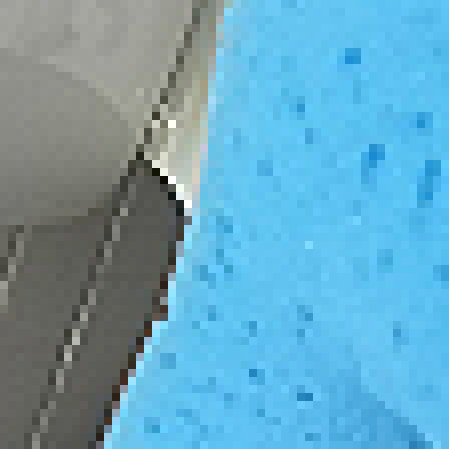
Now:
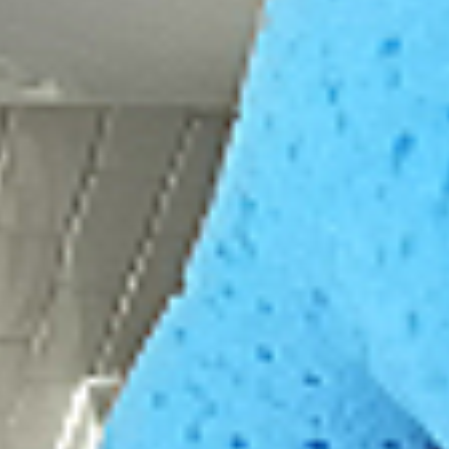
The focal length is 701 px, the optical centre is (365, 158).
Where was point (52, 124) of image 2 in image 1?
out of view
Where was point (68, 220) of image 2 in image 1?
out of view
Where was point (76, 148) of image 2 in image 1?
out of view
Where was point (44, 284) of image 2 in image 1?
out of view
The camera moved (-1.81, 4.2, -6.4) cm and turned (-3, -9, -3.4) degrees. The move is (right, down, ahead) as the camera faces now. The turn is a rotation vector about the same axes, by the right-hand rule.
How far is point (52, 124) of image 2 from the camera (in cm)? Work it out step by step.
Match in image 1: out of view, so can't triangulate
Depth ≈ 63.2 cm
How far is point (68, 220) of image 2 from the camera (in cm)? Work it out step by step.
Match in image 1: out of view, so can't triangulate
Depth ≈ 70.4 cm
